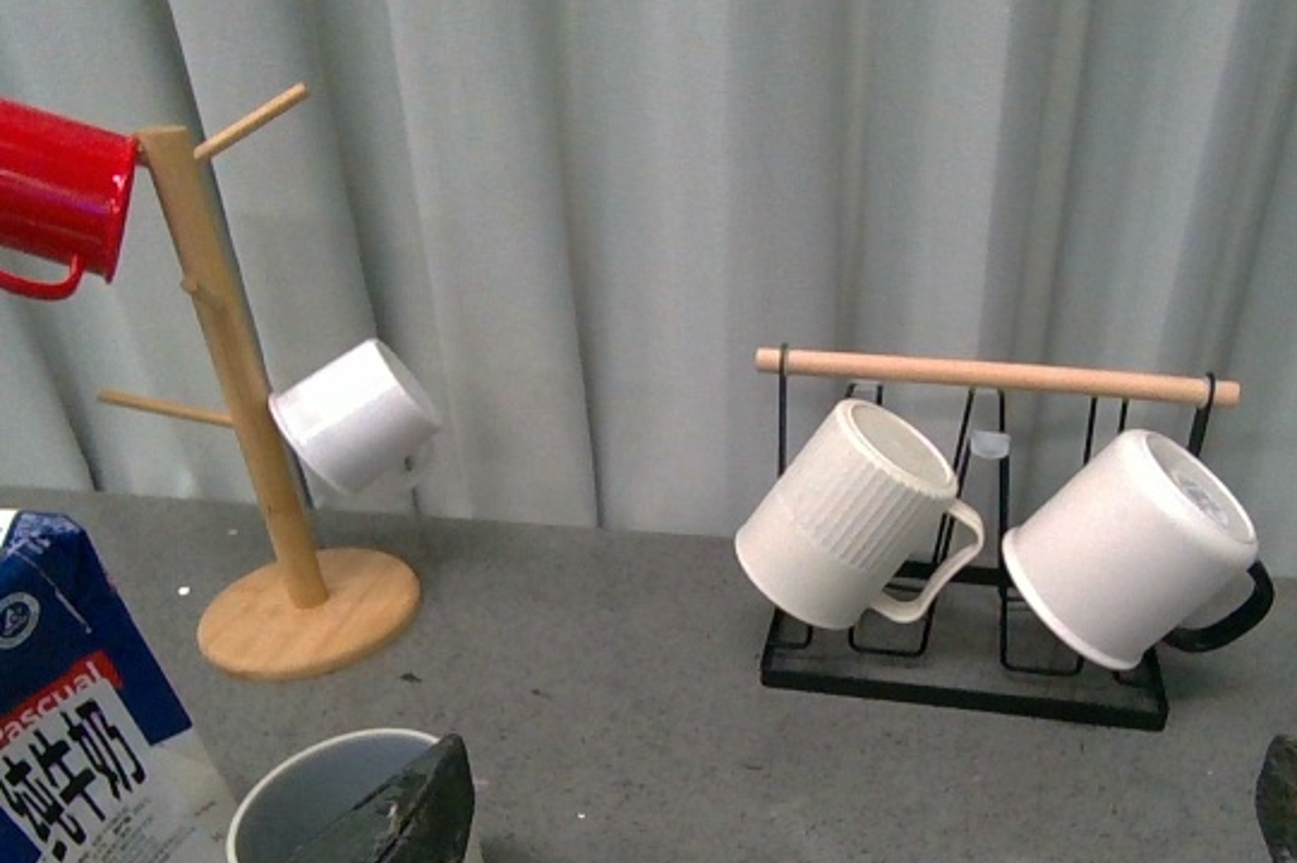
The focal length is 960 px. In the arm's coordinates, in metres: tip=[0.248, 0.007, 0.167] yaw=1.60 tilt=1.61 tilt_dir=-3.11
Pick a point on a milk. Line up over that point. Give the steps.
Milk: at (85, 789)
Going straight down, the gripper lands: below the image
Gap right in the image ≈ -0.229 m
Gap up in the image ≈ 0.149 m
Image right, in the arm's axes = (cos(yaw), sin(yaw)) = (cos(1.60), sin(1.60)) = (-0.029, 1.000)
Image up, in the arm's axes = (-sin(yaw), cos(yaw)) = (-1.000, -0.029)
Move = gap right × image right + gap up × image up = -0.229 × (-0.029, 1.000) + 0.149 × (-1.000, -0.029) = (-0.142, -0.233) m
New position = tip + move = (0.248, 0.007) + (-0.142, -0.233) = (0.106, -0.226) m
Length of the move = √((-0.142)² + (-0.233)²) = 0.273 m
Lined up before moving (within 0.02 m)? 0.273 ≥ 0.02, so no
